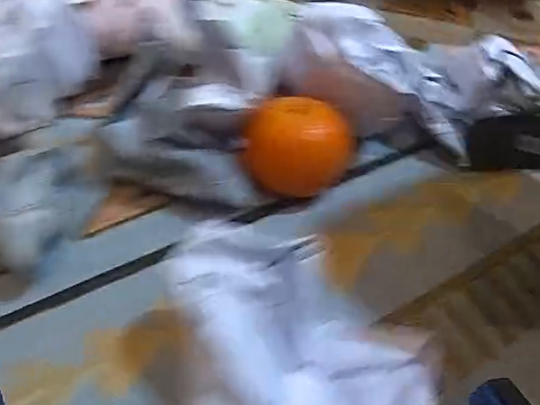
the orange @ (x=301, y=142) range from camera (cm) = 18.2
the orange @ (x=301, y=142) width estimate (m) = 0.037
